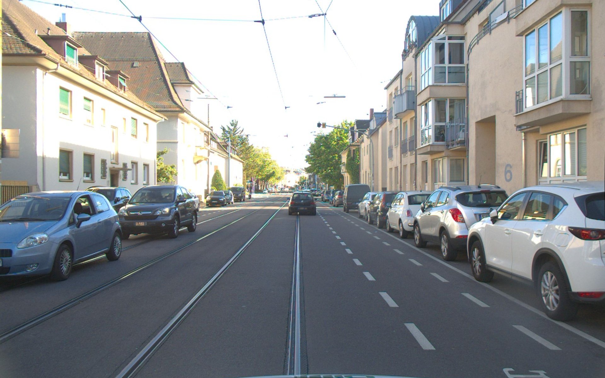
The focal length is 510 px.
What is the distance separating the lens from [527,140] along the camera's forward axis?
16780 mm

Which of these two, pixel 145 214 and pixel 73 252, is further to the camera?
pixel 145 214

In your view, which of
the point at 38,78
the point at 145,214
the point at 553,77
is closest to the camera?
the point at 553,77

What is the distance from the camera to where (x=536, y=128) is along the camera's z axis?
15744 mm

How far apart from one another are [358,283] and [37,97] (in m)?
19.2

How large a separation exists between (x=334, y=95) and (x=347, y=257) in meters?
28.6

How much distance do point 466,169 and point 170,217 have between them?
1504 centimetres

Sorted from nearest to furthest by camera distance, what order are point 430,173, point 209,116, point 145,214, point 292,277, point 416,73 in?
1. point 292,277
2. point 145,214
3. point 430,173
4. point 416,73
5. point 209,116

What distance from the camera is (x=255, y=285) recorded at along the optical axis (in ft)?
26.6

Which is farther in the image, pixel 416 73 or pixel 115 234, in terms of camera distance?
pixel 416 73

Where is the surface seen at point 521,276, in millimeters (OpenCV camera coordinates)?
(3110, 1254, 7382)

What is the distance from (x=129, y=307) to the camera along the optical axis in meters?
6.52

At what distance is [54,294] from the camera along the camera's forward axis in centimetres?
729

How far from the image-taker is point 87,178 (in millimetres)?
27549

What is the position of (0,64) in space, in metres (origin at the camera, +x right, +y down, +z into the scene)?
(-11.20, -4.22, 18.53)

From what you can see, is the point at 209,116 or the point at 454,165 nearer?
the point at 454,165

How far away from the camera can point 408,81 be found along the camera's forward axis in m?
33.4

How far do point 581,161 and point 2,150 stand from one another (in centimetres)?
1913

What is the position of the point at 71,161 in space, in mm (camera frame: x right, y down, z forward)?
(-11813, -1178, 25490)

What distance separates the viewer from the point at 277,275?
922cm

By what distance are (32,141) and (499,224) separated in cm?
2054

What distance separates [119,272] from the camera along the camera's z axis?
9.30 meters

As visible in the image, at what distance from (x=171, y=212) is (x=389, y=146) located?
25906mm
